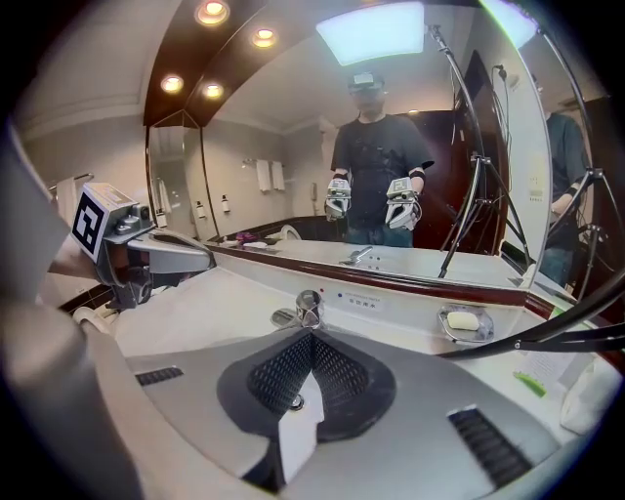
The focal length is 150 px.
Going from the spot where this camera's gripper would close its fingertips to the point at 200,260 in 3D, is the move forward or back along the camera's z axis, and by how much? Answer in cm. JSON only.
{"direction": "forward", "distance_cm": 4.0}

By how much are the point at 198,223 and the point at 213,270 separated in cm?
73.6

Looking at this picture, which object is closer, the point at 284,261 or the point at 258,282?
the point at 284,261

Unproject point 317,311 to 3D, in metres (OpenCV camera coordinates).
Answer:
(0.006, 0.113, 0.273)

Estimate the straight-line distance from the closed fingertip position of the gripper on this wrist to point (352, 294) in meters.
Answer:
0.26

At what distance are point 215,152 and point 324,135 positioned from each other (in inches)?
50.16

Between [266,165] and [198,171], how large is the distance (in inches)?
29.96

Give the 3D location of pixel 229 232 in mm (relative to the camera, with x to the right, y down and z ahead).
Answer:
(-882, -205, 1381)

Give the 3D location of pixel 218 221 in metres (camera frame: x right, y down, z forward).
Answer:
(-0.939, -0.309, 1.265)

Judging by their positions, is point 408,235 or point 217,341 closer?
point 217,341

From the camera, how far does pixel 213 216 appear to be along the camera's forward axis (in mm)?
1226

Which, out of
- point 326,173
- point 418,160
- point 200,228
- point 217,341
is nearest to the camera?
point 217,341

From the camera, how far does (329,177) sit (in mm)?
1715

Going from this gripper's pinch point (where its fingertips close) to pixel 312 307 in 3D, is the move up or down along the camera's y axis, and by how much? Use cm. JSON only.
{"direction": "down", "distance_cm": 5.0}

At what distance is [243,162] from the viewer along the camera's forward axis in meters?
1.37

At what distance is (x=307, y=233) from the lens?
212.1 cm

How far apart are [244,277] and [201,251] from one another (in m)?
0.51

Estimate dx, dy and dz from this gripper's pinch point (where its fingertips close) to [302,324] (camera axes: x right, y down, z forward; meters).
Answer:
(-0.018, 0.089, 0.167)

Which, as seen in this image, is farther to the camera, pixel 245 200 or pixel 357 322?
pixel 245 200

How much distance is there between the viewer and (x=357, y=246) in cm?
86.0

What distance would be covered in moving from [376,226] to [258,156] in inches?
62.19

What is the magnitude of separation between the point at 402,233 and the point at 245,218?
149.3cm

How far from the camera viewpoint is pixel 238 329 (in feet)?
1.12

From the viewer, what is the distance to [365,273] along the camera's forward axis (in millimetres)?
305

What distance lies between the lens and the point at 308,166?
175.6 cm

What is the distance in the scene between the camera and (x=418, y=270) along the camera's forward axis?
48.8 centimetres

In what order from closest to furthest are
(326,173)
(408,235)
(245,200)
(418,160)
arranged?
(418,160)
(408,235)
(245,200)
(326,173)
